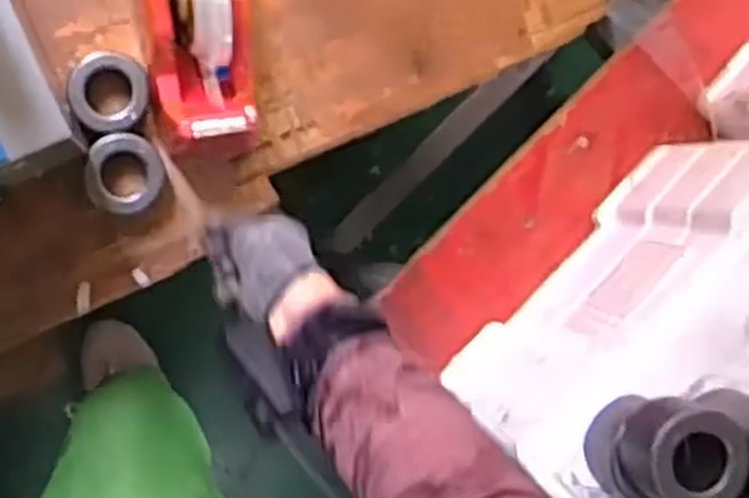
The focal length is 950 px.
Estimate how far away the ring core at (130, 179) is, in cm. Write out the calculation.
Edges: (124, 132), (124, 215)
True size ~ 6.4 cm
Apparent size = 215 - 132 = 83 px
Depth = focal length * true size / apparent size = 950 * 6.4 / 83 = 73.3 cm
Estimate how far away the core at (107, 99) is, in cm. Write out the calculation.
Edges: (98, 51), (98, 138)
True size ~ 6.6 cm
Apparent size = 138 - 51 = 87 px
Depth = focal length * true size / apparent size = 950 * 6.6 / 87 = 72.1 cm
